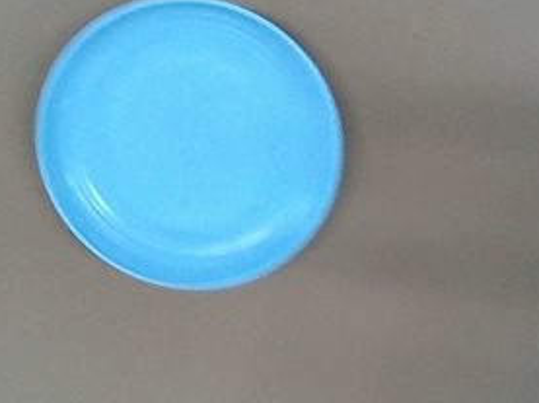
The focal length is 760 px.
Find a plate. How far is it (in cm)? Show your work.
Location: (187, 125)
Endpoints: (37, 142), (341, 142)
Size in pixels = 341 - 37 = 304 px
Physical size: about 20.1 cm
Distance from the camera = focal length * physical size / size in pixels = 760 * 20.1 / 304 = 50.3 cm
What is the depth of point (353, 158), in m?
0.52
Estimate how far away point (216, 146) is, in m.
0.51
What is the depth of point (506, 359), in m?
0.58
